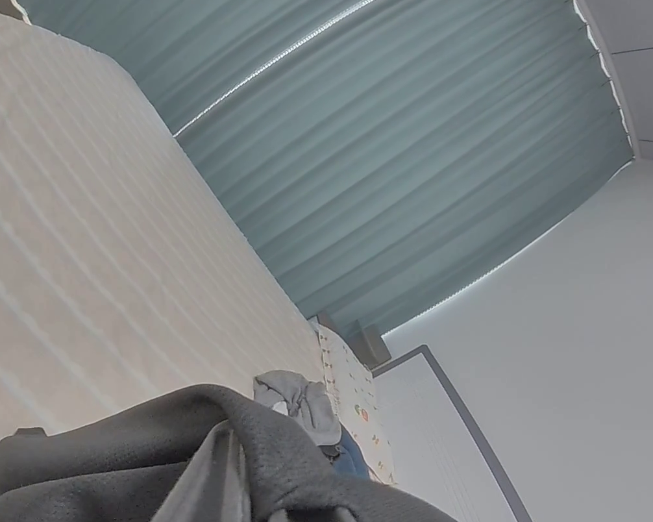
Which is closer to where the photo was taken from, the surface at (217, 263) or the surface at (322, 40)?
surface at (217, 263)
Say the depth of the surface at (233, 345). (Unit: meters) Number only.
0.782
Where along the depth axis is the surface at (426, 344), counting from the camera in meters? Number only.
1.888
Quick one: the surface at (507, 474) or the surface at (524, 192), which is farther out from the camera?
surface at (524, 192)
